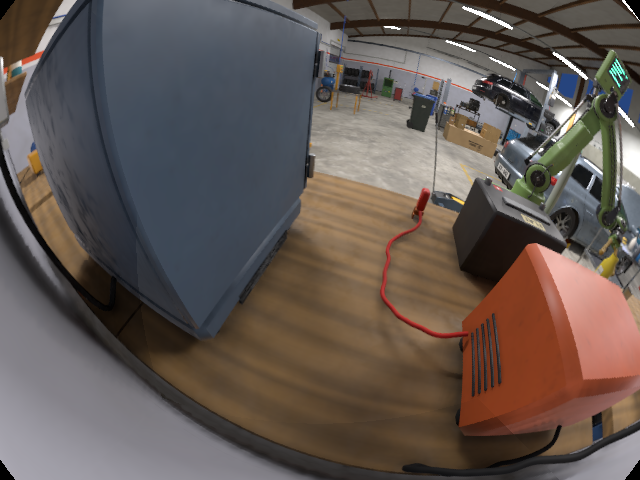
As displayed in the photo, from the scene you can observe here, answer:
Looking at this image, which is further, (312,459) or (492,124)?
(492,124)

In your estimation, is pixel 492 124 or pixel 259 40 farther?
pixel 492 124

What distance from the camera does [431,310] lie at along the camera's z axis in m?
0.38

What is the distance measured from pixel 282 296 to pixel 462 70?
1813.5cm

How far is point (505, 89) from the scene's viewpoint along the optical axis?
17.487 feet

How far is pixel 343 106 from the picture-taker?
710.7cm

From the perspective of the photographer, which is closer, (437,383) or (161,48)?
(161,48)

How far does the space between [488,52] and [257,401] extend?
19.10m

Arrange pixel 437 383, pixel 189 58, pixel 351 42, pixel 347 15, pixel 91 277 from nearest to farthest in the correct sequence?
pixel 189 58, pixel 437 383, pixel 91 277, pixel 347 15, pixel 351 42

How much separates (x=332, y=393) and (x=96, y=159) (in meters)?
0.36

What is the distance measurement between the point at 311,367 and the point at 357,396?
77 mm

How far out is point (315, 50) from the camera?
11.72 inches

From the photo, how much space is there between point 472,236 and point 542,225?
181 mm

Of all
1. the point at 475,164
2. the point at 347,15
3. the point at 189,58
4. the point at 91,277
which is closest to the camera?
the point at 189,58

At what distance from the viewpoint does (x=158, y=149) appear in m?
0.13

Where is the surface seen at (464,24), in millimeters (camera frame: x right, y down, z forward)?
(6990, -10424, 6238)

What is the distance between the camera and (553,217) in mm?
2141

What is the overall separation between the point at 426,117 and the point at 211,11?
22.584 ft

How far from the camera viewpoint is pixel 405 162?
11.330 ft

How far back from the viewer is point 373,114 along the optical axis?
6578 mm

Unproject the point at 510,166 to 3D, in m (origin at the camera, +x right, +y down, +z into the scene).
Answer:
(2.972, -1.147, 2.670)

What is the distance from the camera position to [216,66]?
14.3 cm

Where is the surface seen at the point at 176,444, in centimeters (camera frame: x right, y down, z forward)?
(-10.1, 14.5, 9.7)
